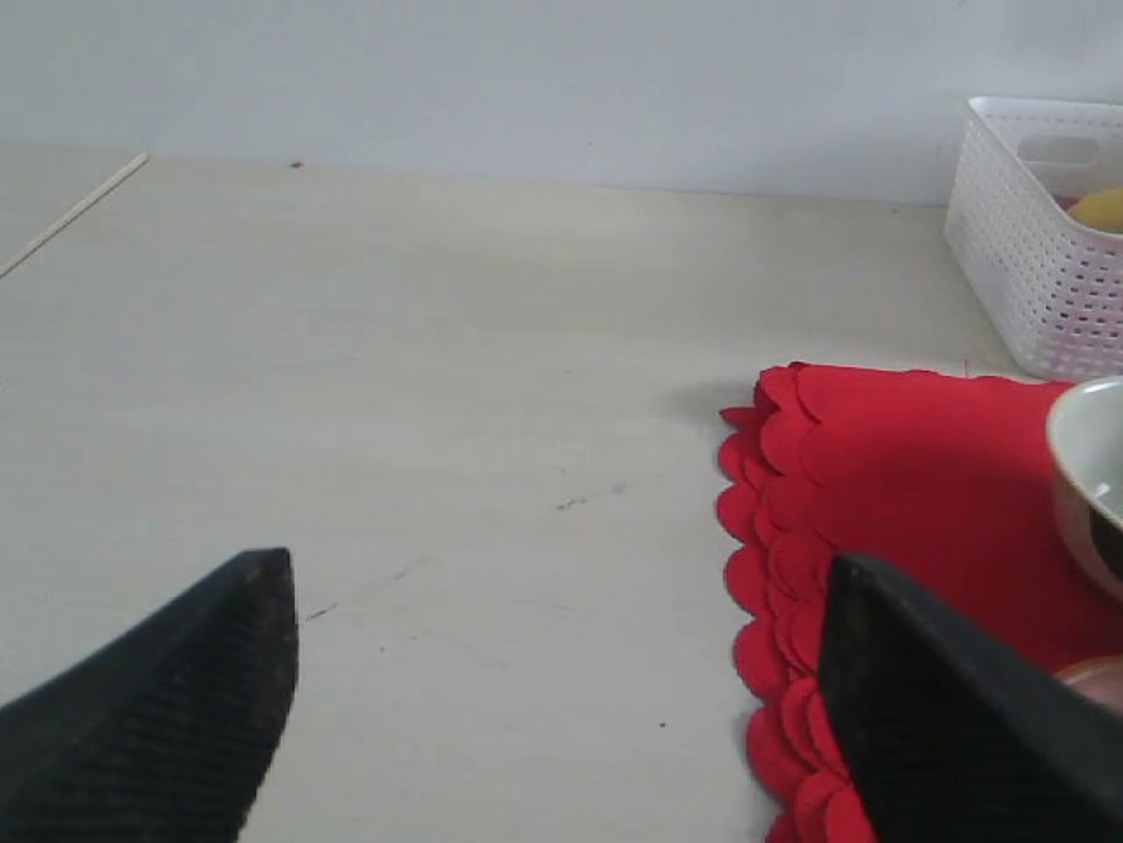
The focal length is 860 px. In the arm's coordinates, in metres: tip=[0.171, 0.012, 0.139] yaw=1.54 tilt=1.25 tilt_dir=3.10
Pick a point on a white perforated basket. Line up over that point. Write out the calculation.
White perforated basket: pixel (1043, 273)
Going straight down, the gripper lands: below the image
Gap right in the image ≈ 0.234 m
Gap up in the image ≈ 0.286 m
Image right, in the arm's axes = (cos(yaw), sin(yaw)) = (cos(1.54), sin(1.54)) = (0.031, 1.000)
Image up, in the arm's axes = (-sin(yaw), cos(yaw)) = (-1.000, 0.031)
Move = gap right * image right + gap up * image up = 0.234 * (0.031, 1.000) + 0.286 * (-1.000, 0.031) = (-0.279, 0.243) m
Goal = tip + move = (0.171, 0.012) + (-0.279, 0.243) = (-0.108, 0.255) m
Distance to move = sqrt((-0.279)^2 + 0.243^2) = 0.370 m
Lined up already (within 0.02 m)? 0.370 >= 0.02, so no
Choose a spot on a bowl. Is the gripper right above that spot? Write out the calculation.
Bowl: pixel (1085, 417)
Going straight down, the gripper lands: below the image
Gap right in the image ≈ 0.206 m
Gap up in the image ≈ 0.183 m
Image right, in the arm's axes = (cos(yaw), sin(yaw)) = (cos(1.54), sin(1.54)) = (0.031, 1.000)
Image up, in the arm's axes = (-sin(yaw), cos(yaw)) = (-1.000, 0.031)
Move = gap right * image right + gap up * image up = 0.206 * (0.031, 1.000) + 0.183 * (-1.000, 0.031) = (-0.177, 0.212) m
Goal = tip + move = (0.171, 0.012) + (-0.177, 0.212) = (-0.006, 0.224) m
Distance to move = sqrt((-0.177)^2 + 0.212^2) = 0.276 m
Lined up (within 0.02 m)? 0.276 >= 0.02, so no
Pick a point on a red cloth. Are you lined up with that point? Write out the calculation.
Red cloth: pixel (922, 469)
Going straight down, the gripper lands: below the image
Gap right in the image ≈ 0.158 m
Gap up in the image ≈ 0.193 m
Image right, in the arm's axes = (cos(yaw), sin(yaw)) = (cos(1.54), sin(1.54)) = (0.031, 1.000)
Image up, in the arm's axes = (-sin(yaw), cos(yaw)) = (-1.000, 0.031)
Move = gap right * image right + gap up * image up = 0.158 * (0.031, 1.000) + 0.193 * (-1.000, 0.031) = (-0.188, 0.164) m
Goal = tip + move = (0.171, 0.012) + (-0.188, 0.164) = (-0.017, 0.176) m
Distance to move = sqrt((-0.188)^2 + 0.164^2) = 0.249 m
Lined up (within 0.02 m)? 0.249 >= 0.02, so no
